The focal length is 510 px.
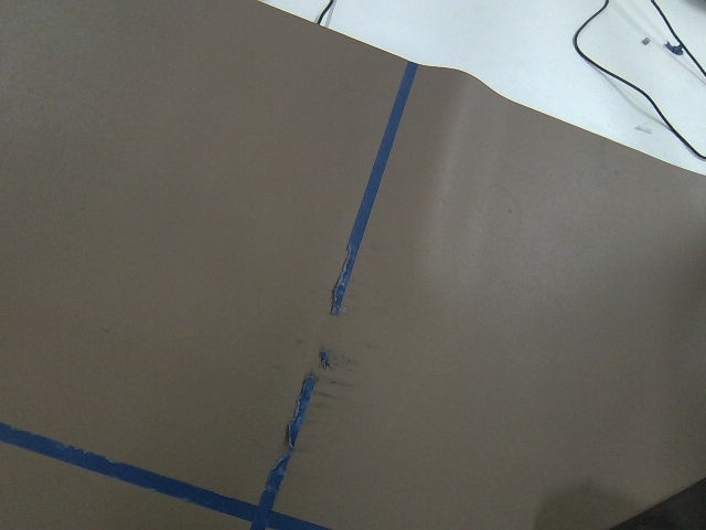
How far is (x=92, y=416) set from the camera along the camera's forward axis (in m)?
0.336

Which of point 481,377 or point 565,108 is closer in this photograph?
point 481,377

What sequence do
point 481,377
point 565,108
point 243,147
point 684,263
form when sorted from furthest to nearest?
point 565,108, point 684,263, point 243,147, point 481,377

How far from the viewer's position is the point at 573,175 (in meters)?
0.475

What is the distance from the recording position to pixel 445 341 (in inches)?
15.70

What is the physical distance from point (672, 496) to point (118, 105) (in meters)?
0.532

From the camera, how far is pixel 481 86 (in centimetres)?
48.7

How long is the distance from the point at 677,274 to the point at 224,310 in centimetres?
39.6

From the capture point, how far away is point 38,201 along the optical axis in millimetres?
375

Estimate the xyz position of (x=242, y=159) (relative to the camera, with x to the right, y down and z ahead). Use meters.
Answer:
(-0.090, -0.088, 0.417)

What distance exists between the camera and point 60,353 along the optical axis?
34.5cm

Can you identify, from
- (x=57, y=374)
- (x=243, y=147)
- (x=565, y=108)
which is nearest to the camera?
(x=57, y=374)

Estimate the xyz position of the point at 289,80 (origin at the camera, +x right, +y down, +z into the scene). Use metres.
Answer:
(-0.056, -0.165, 0.451)

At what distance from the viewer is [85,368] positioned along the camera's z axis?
0.344m

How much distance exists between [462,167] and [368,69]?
0.126 meters

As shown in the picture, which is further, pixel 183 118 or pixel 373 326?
pixel 183 118

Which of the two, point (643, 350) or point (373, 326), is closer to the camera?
point (373, 326)

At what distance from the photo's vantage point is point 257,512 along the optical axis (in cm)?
33.6

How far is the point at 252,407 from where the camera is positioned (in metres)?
0.356

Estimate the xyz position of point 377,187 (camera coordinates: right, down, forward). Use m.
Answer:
(0.020, -0.068, 0.432)

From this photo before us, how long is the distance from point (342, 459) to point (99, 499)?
0.513 feet

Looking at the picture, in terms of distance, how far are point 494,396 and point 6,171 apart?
403 mm

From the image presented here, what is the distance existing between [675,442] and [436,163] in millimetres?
298
